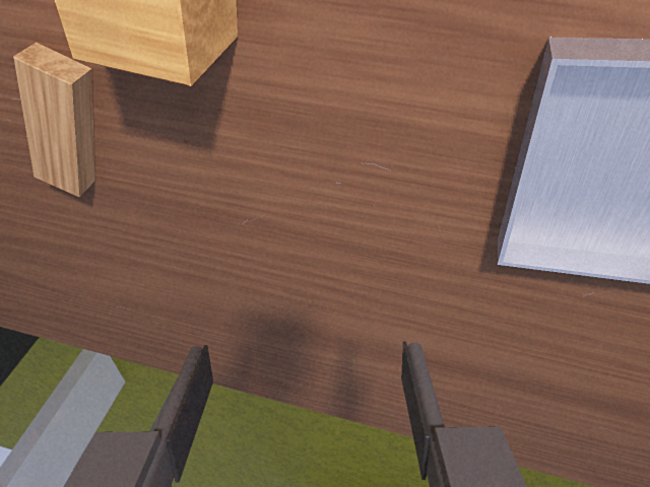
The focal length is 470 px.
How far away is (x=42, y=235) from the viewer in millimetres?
344

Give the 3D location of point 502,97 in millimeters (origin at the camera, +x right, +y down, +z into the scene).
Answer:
(70, -58, 184)

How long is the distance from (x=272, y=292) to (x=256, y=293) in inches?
0.53

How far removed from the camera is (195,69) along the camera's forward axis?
0.537ft

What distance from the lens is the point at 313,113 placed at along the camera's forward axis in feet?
0.69

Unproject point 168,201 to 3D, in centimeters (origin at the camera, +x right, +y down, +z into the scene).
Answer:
(-9.4, -2.5, 28.0)

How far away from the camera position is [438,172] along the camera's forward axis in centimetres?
21.6

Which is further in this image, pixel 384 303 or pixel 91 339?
pixel 91 339

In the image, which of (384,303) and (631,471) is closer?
(384,303)

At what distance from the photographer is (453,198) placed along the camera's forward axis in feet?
0.74

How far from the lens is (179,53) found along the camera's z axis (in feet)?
0.51

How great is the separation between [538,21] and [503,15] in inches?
0.48

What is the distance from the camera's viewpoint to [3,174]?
30.2 centimetres

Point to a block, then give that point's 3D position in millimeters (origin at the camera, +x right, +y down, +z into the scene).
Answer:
[57,117], at (-132, -63, 230)

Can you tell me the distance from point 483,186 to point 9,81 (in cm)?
24.8

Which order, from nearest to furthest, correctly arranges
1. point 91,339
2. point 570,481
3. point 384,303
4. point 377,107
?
point 377,107, point 384,303, point 91,339, point 570,481

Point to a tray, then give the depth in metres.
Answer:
(584,164), 0.192 metres

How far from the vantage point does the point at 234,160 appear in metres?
0.24

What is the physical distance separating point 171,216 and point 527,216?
8.01 inches
